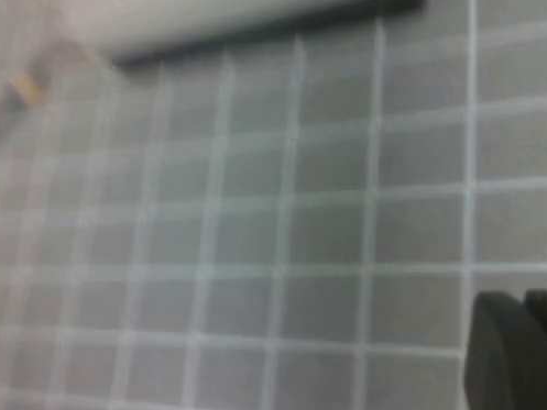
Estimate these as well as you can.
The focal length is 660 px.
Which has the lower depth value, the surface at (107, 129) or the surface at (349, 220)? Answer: For the surface at (107, 129) versus the surface at (349, 220), closer to the camera is the surface at (349, 220).
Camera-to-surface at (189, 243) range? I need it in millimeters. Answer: The camera is separated from the surface at (189, 243) by 380 millimeters.
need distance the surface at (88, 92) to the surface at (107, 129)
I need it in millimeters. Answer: The surface at (88, 92) and the surface at (107, 129) sit about 37 millimeters from each other.
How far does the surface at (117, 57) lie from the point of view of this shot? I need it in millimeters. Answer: From where the picture was taken, the surface at (117, 57) is about 417 millimeters away.
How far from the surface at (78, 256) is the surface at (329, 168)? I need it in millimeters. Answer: The 3D distance between the surface at (329, 168) and the surface at (78, 256) comes to 176 millimeters.
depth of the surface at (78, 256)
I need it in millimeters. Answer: The range from the camera to the surface at (78, 256) is 419 millimeters.
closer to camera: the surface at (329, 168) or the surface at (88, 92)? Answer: Of the surface at (88, 92) and the surface at (329, 168), the one nearer the lens is the surface at (329, 168).
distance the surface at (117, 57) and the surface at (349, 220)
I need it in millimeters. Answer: Going straight from the surface at (117, 57) to the surface at (349, 220) covers 187 millimeters.
